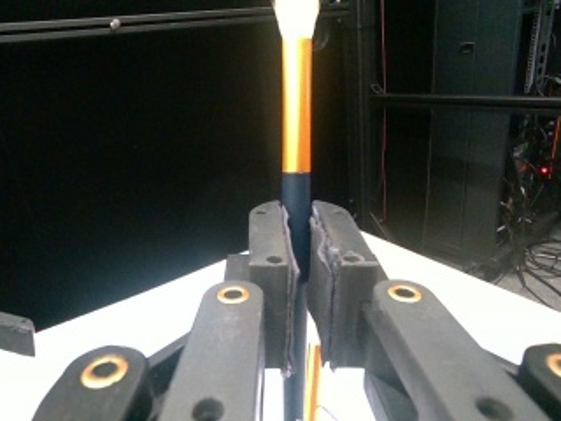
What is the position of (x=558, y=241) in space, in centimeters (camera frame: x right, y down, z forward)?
(126.1, 14.0, 177.7)

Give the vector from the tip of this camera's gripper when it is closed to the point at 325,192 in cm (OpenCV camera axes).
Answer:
(15.9, -7.5, 130.9)

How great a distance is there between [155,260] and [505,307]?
3.076ft

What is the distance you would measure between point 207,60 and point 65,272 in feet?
2.279

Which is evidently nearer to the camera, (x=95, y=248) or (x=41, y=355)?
(x=41, y=355)

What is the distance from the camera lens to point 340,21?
1.261 metres

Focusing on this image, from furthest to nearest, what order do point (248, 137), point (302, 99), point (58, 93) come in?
point (248, 137), point (58, 93), point (302, 99)

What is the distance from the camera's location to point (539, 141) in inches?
66.53

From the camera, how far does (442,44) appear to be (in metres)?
1.339

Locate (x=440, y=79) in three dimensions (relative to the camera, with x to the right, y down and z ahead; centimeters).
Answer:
(56.9, -46.5, 137.5)

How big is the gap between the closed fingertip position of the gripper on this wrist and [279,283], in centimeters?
3.9

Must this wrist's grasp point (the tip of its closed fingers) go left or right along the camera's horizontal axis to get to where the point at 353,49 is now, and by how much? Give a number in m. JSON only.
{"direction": "right", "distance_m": 0.234}

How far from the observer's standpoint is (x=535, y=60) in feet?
5.309

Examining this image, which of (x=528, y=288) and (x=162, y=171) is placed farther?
(x=528, y=288)

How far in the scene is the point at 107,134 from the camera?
95.4 centimetres

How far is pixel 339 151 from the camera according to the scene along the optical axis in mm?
1413

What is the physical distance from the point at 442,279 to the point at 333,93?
100.0 centimetres

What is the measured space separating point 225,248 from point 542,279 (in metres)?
1.262

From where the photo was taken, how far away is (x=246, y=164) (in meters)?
1.217

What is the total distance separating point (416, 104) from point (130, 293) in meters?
1.032

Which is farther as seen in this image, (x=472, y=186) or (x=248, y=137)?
(x=472, y=186)

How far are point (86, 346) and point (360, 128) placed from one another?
3.828 feet

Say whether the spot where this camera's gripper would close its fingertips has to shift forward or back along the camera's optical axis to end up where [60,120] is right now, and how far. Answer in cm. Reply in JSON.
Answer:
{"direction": "forward", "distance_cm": 77.1}

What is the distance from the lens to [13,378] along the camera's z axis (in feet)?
1.128

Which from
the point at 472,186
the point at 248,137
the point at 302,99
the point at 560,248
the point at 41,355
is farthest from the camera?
the point at 560,248

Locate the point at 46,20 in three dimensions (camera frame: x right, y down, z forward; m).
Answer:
(-0.517, -0.420, 0.813)

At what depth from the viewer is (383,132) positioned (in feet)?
4.580
